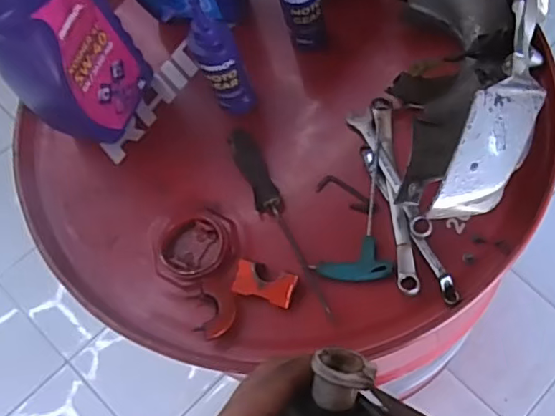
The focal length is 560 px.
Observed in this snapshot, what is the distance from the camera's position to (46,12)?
1.708ft

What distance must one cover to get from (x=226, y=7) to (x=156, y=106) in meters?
0.136

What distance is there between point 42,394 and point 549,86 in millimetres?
1481

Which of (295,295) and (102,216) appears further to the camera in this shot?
(102,216)

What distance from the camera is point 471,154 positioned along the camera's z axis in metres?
0.449

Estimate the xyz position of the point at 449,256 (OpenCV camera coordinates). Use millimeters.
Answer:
(173, 49, 540)

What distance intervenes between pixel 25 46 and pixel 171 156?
0.173m

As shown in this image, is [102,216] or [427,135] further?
[102,216]

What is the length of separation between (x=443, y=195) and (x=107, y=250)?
1.114 feet

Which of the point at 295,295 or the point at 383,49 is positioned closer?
the point at 295,295

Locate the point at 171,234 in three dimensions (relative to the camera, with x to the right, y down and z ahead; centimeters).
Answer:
(-9.5, 2.7, 59.3)

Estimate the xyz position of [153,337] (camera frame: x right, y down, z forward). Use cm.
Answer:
(-10.7, 12.2, 56.6)

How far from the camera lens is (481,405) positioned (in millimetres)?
1272

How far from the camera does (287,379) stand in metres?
0.316

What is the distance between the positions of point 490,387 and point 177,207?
1005 millimetres

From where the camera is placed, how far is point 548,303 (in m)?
1.339

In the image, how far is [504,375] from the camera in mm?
1294

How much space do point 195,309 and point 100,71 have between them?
24.4cm

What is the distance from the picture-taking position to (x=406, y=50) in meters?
0.649

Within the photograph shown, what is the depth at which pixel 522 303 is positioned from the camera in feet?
4.416

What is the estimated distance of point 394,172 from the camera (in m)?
0.573
